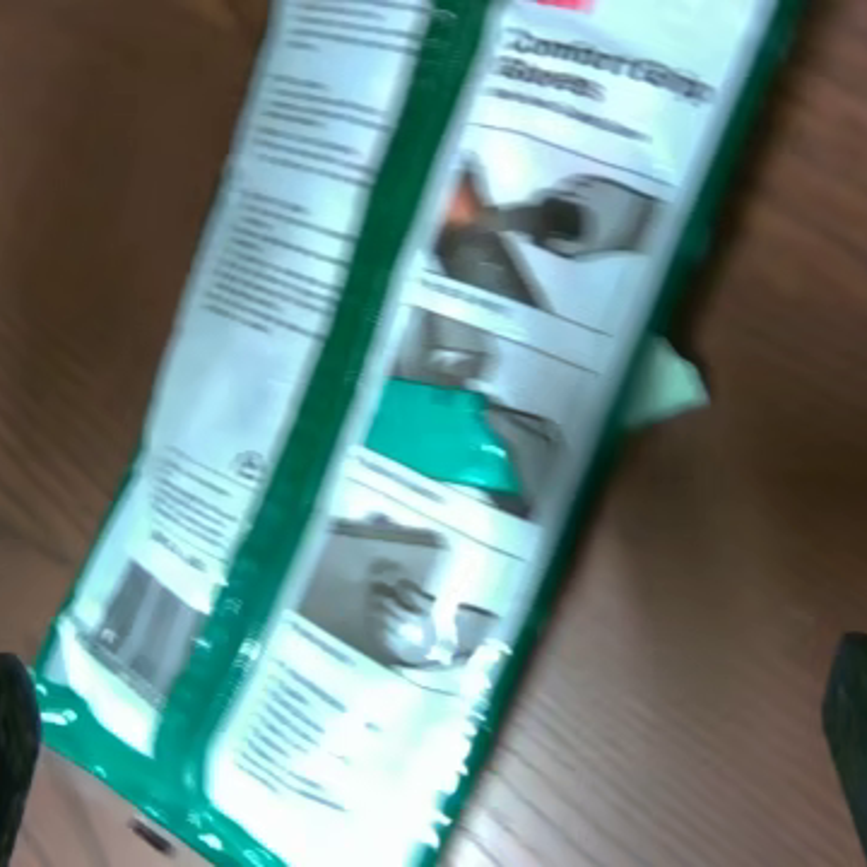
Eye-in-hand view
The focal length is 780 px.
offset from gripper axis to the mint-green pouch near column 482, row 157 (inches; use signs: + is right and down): (1, -2)
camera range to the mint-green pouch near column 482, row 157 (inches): 8
